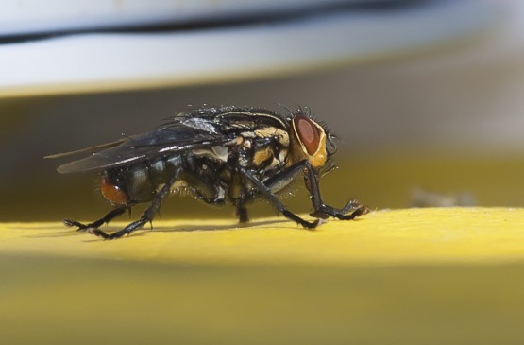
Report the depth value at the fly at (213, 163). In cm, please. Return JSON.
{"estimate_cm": 5.3}

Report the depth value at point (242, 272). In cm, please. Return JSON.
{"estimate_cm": 3.8}

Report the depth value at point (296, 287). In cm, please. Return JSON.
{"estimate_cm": 3.6}

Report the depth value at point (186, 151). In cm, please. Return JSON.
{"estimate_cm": 5.2}

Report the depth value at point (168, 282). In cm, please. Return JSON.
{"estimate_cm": 3.7}

